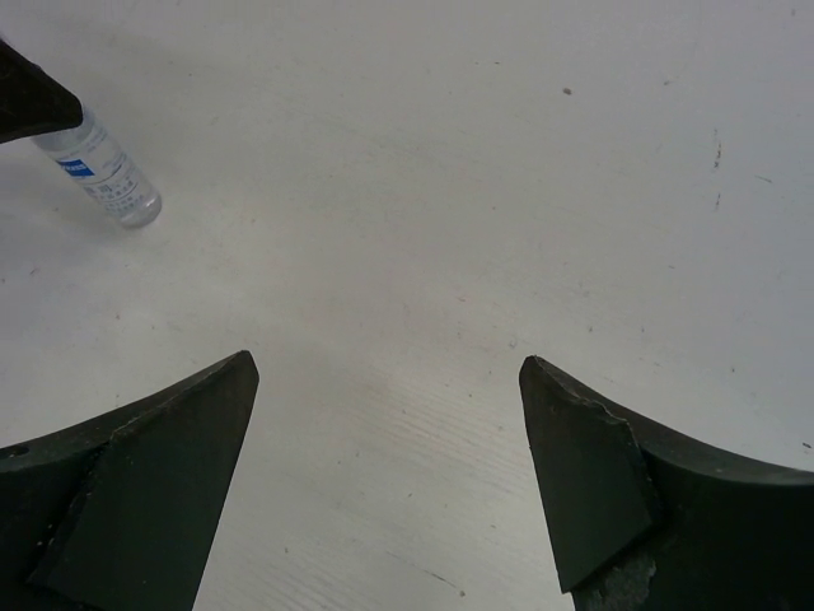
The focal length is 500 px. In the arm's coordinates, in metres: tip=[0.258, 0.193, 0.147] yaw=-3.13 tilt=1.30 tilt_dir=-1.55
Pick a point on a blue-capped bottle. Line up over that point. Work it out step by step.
Blue-capped bottle: at (85, 152)
Where the gripper would land: (402, 440)
Offset right in the picture ≈ -0.164 m
Offset up in the picture ≈ 0.135 m
Picture right, in the arm's axes = (cos(yaw), sin(yaw)) = (cos(-3.13), sin(-3.13)) = (-1.000, -0.012)
Picture up, in the arm's axes = (-sin(yaw), cos(yaw)) = (0.012, -1.000)
Move = offset right * picture right + offset up * picture up = -0.164 * (-1.000, -0.012) + 0.135 * (0.012, -1.000) = (0.166, -0.133) m
Goal = tip + move = (0.258, 0.193) + (0.166, -0.133) = (0.424, 0.060) m
Length of the move = sqrt(0.166^2 + (-0.133)^2) = 0.213 m
Lined up before moving (within 0.02 m)? 0.213 >= 0.02, so no
